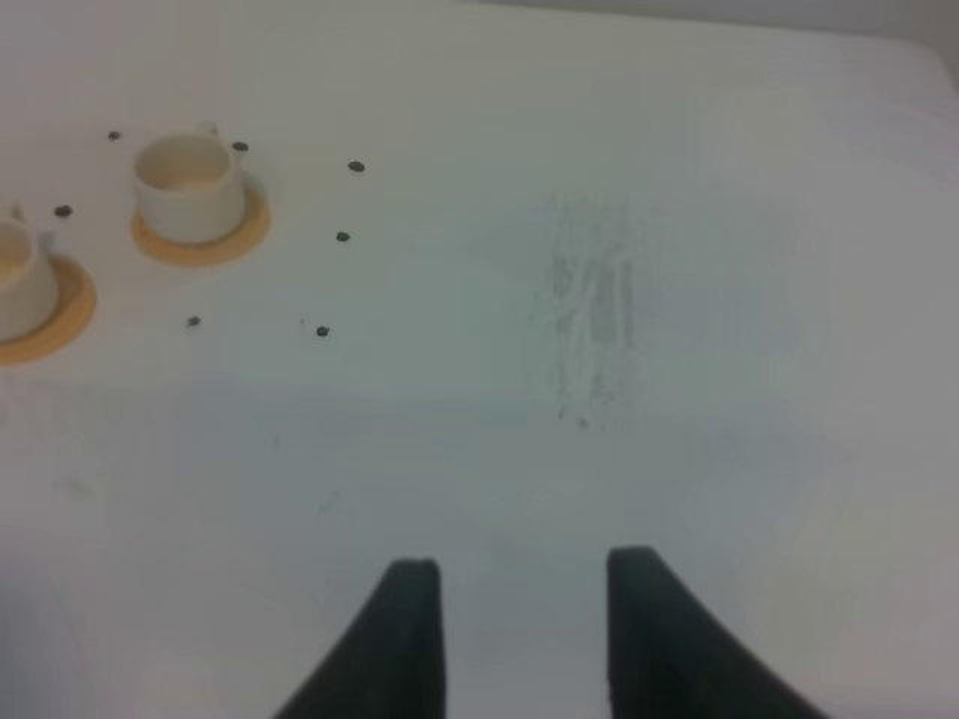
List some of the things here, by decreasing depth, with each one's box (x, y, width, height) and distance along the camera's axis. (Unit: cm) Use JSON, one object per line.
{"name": "round wooden coaster", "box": [130, 184, 140, 83], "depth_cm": 47.5}
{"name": "white cup", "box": [133, 123, 113, 121], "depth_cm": 47.3}
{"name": "round wooden coaster", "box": [0, 256, 96, 109], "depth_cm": 43.5}

